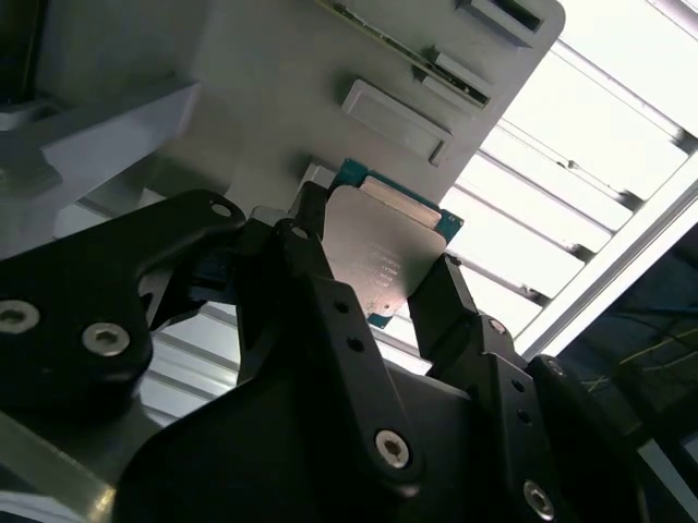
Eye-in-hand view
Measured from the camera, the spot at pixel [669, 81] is 21.9 centimeters away.
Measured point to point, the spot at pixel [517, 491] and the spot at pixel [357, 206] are 9.0 centimeters apart.
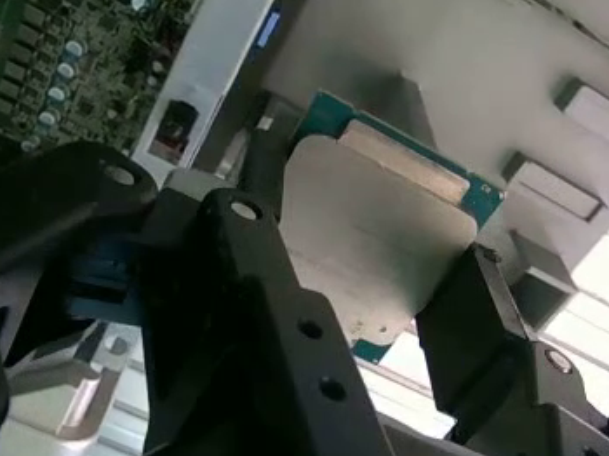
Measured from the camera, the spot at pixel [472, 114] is 36.8 centimeters away.
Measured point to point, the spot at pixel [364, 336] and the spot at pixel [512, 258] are 27.7 centimeters apart.
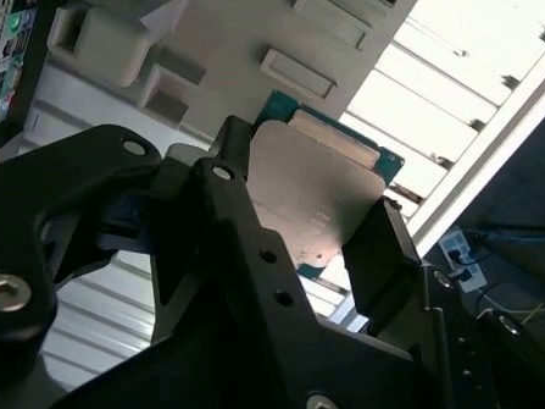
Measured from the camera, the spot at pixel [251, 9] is 34.1 centimeters away.
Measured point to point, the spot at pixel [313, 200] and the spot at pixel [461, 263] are 136.8 centimeters apart.
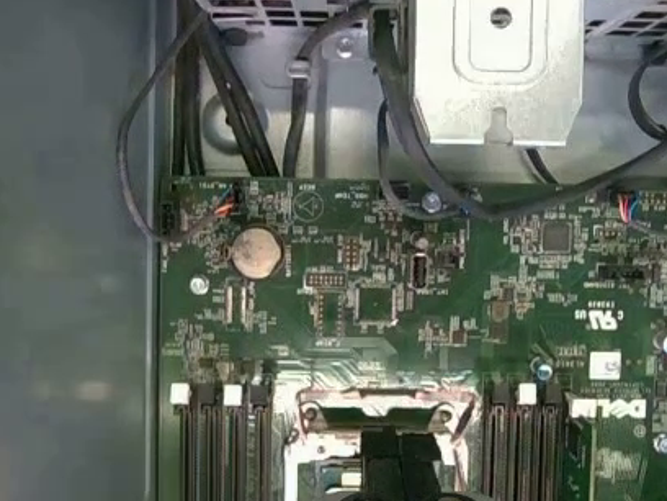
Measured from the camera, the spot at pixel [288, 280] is 27.1 centimeters away.
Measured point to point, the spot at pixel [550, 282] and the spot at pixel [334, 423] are 10.7 centimeters apart.
